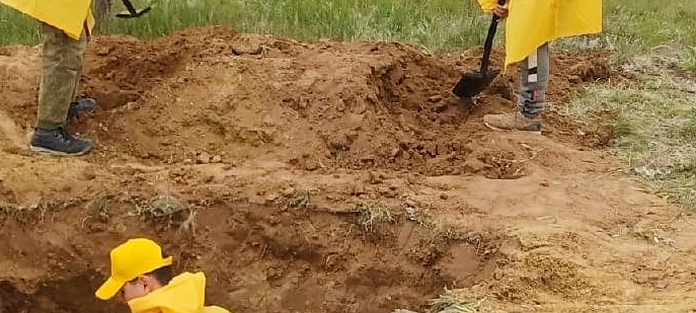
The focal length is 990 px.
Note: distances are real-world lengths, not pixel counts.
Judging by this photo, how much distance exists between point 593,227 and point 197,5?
4651 millimetres

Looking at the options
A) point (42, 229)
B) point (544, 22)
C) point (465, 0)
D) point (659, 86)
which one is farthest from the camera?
point (465, 0)

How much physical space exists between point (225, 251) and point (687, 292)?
2.00 metres

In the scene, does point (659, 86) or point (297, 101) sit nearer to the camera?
point (297, 101)

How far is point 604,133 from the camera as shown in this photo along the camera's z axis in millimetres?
5905

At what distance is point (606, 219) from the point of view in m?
4.70

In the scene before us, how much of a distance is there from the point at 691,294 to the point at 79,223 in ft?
8.74

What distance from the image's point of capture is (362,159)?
5403mm

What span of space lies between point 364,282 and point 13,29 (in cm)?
425

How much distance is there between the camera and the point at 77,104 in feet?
19.0

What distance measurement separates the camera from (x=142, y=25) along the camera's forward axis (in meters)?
7.72

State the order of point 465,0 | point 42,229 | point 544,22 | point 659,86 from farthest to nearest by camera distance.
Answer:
point 465,0, point 659,86, point 544,22, point 42,229

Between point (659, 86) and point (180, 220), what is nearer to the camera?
point (180, 220)

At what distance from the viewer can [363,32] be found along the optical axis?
7887 millimetres

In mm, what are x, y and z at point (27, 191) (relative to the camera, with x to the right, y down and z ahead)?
(-1562, 178, 4672)

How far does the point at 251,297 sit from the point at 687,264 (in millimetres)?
1894

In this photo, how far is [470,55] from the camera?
7.20m

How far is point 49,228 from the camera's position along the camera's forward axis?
15.3 ft

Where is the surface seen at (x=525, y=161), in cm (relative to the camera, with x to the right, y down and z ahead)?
(89, 2, 533)

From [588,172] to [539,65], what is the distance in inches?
28.1

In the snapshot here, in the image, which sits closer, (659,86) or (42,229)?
(42,229)

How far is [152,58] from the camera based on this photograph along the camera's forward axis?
21.2ft

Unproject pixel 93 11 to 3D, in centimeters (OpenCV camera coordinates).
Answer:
(-201, -115, 762)
